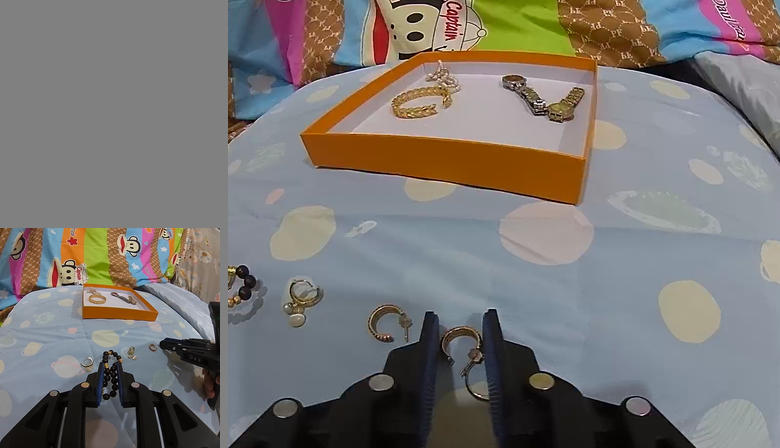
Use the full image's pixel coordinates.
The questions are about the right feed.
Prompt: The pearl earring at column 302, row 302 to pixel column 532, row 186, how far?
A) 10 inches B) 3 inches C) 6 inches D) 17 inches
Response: C

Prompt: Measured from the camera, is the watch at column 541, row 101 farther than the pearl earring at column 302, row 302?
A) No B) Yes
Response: B

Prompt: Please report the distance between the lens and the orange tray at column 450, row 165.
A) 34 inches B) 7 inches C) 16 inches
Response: B

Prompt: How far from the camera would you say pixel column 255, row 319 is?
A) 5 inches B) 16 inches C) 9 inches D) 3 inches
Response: A

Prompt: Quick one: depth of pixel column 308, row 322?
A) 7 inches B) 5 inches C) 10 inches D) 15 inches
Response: B

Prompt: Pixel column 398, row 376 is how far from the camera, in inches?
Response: 3 inches.

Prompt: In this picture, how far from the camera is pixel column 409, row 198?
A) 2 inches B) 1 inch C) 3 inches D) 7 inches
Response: D

